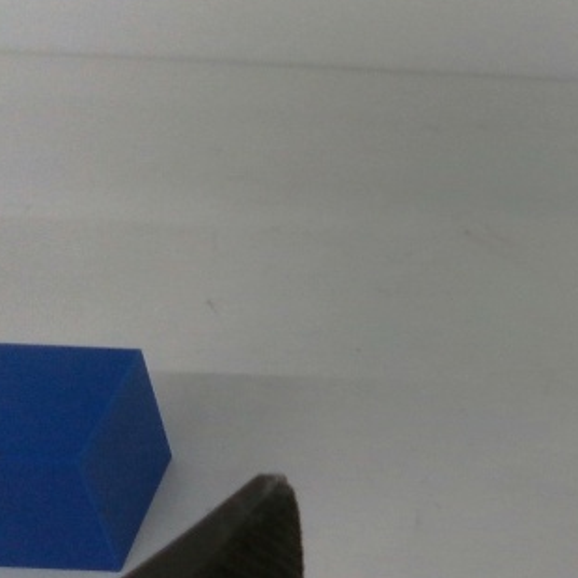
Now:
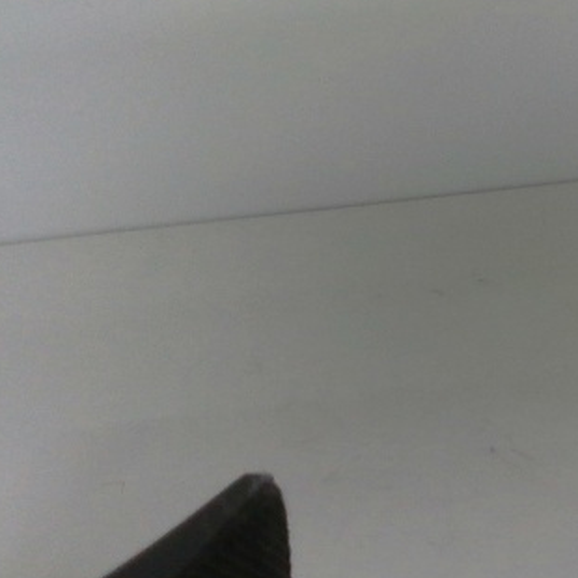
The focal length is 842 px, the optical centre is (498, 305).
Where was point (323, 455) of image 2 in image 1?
[262, 212]
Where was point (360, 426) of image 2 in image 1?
[313, 197]
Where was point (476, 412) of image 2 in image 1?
[448, 204]
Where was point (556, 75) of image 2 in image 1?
out of view
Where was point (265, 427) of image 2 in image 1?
[202, 185]
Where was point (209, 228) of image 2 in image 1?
[193, 62]
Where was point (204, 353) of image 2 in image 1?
[153, 131]
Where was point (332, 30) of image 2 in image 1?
out of view
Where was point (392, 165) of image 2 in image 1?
[400, 20]
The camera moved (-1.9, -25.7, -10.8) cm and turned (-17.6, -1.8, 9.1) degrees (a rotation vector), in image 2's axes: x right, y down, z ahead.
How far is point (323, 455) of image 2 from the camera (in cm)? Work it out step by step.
Match in image 1: (262, 212)
Lens distortion: small
Corrected for the turn = (262, 212) rotated by (17.6, 1.8, -9.1) degrees = (239, -24)
Shift in y = -24 - 455 = -479 px
Pixels from centre = -24 - 305 = -329 px
Depth = (focal length · move down - pixels from centre · move ahead) / shift = (842 · (-25.7) - (-329) · (-10.8)) / (-479) = (-21639.4 - 3553.2) / (-479) = -25192.6 / (-479) = 52.6 cm
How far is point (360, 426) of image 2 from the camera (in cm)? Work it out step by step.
Match in image 1: (313, 197)
Lens distortion: small
Corrected for the turn = (313, 197) rotated by (17.6, 1.8, -9.1) degrees = (288, -50)
Shift in y = -50 - 426 = -476 px
Pixels from centre = -50 - 305 = -355 px
Depth = (focal length · move down - pixels from centre · move ahead) / shift = (842 · (-25.7) - (-355) · (-10.8)) / (-476) = (-21639.4 - 3834) / (-476) = -25473.4 / (-476) = 53.5 cm
